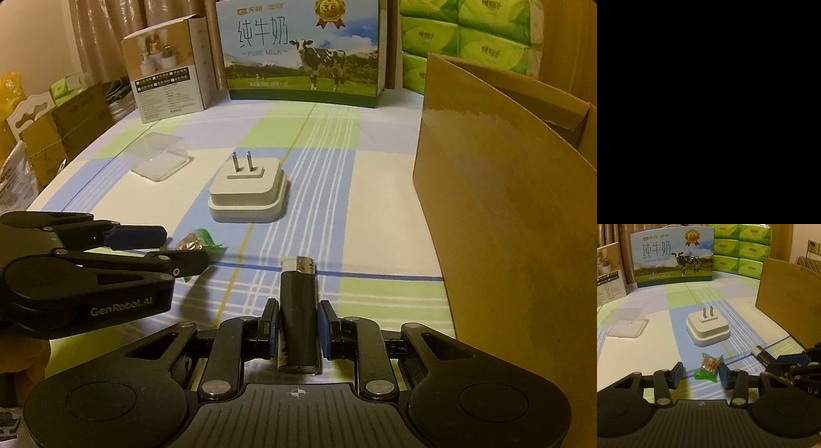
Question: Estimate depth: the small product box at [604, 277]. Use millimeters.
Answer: approximately 246 millimeters

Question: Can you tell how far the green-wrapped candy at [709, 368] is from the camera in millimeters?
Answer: approximately 156 millimeters

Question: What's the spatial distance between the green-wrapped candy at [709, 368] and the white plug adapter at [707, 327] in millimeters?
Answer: approximately 62 millimeters

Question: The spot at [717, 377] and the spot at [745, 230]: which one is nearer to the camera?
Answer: the spot at [717, 377]

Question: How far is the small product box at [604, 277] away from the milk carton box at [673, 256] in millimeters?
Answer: approximately 222 millimeters

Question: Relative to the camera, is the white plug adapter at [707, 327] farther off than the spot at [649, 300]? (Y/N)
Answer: N

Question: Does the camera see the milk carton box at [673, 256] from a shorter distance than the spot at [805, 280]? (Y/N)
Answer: N

